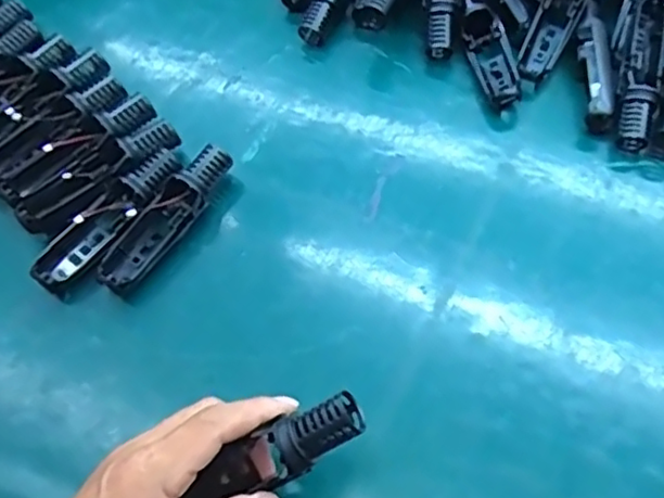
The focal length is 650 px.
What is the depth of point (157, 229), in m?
0.439
